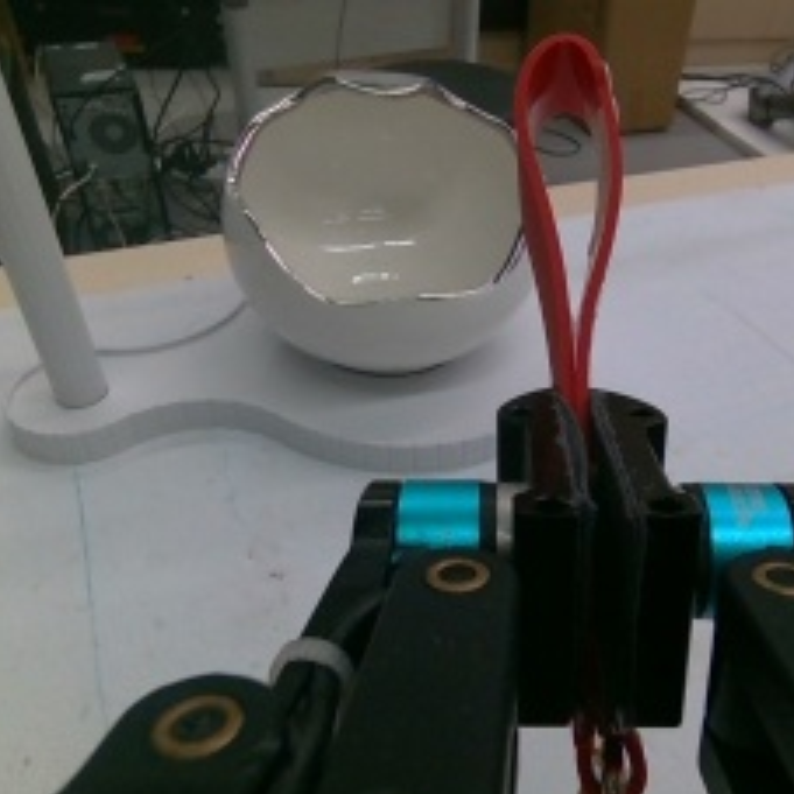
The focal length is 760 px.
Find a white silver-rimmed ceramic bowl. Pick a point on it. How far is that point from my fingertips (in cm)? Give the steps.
Where the fingertips would meet: at (565, 470), depth ≈ 11.4 cm
White silver-rimmed ceramic bowl: at (369, 190), depth ≈ 36.1 cm
Ahead = object depth − fingertip depth = 36.1 − 11.4 = 24.7 cm
Right of the fingertips ≈ -7.2 cm
Down from the fingertips ≈ -11.7 cm
Distance = √(ahead² + right² + down²) = √(24.7² + (-7.2)² + (-11.7)²) = 28.3 cm
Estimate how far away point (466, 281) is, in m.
0.349
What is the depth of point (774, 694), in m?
0.062
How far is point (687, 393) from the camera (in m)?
0.366
